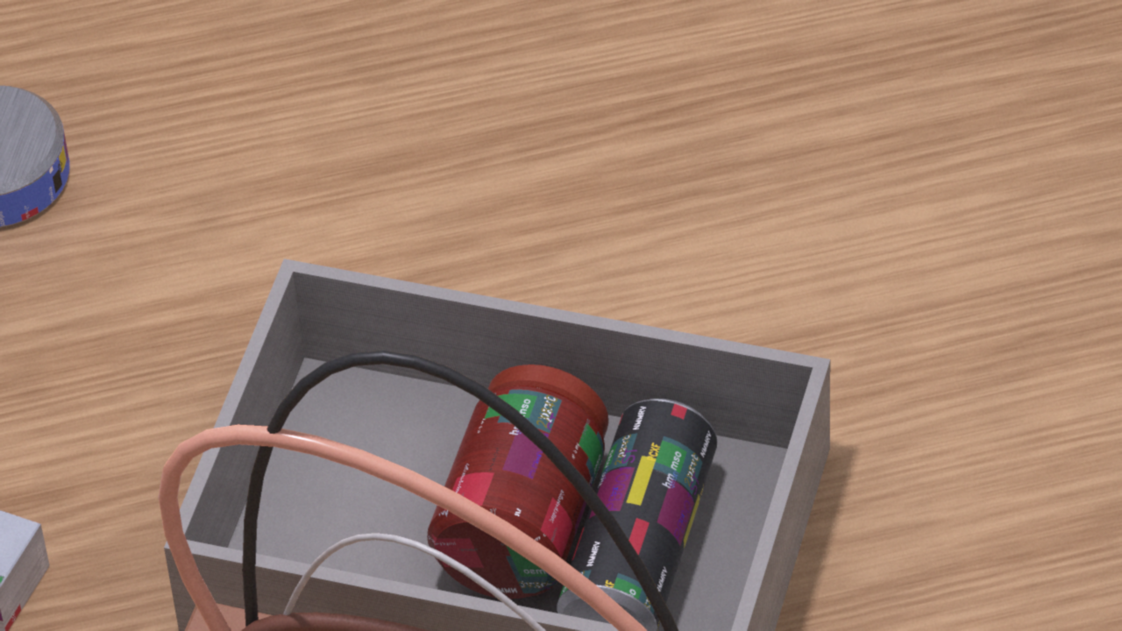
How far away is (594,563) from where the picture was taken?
90.74 inches

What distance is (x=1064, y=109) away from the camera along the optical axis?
256.8 centimetres

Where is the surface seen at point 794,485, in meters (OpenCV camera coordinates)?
(0.120, 0.087, 2.316)

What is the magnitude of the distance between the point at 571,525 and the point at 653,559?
0.160 feet

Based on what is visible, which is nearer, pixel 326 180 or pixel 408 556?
pixel 408 556

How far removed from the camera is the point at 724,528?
7.810ft

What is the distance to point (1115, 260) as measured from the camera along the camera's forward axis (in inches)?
98.15

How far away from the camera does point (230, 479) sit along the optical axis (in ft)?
7.764

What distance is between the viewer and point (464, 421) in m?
2.435

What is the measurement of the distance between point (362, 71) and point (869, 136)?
29.6 cm

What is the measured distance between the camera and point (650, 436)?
2.355 m

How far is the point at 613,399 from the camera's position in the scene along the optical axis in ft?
7.945

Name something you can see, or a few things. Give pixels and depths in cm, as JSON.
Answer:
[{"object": "jar", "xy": [521, 478], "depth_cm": 231.5}]

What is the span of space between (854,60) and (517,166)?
0.207 meters

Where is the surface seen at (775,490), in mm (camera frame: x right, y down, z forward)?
(109, 89, 2304)

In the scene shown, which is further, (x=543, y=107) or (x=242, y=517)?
(x=543, y=107)

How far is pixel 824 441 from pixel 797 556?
0.065 meters

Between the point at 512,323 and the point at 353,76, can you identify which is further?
the point at 353,76
